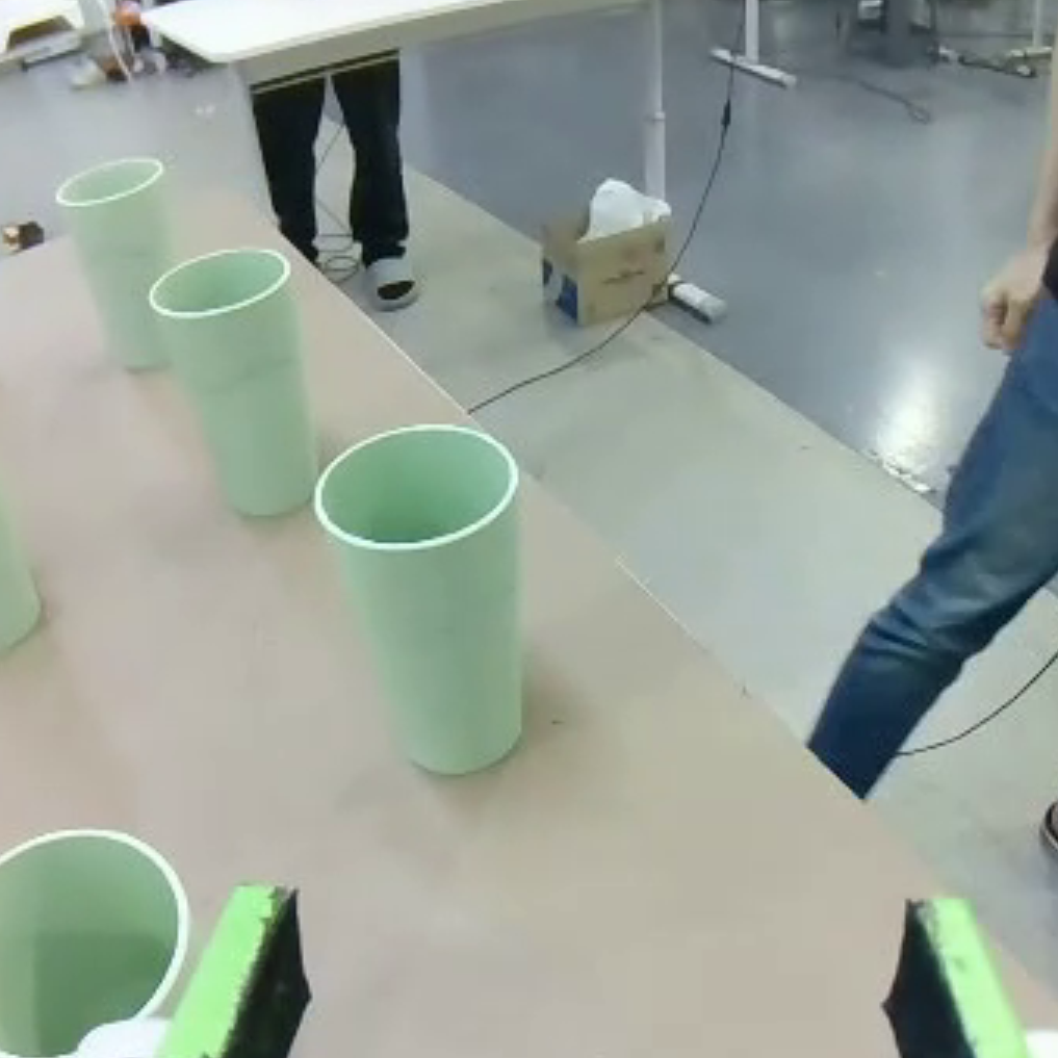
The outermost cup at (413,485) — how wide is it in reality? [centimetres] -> 7.3 cm
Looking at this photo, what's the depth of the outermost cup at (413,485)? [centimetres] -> 52.7 cm
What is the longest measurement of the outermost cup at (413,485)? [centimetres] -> 17.0 cm
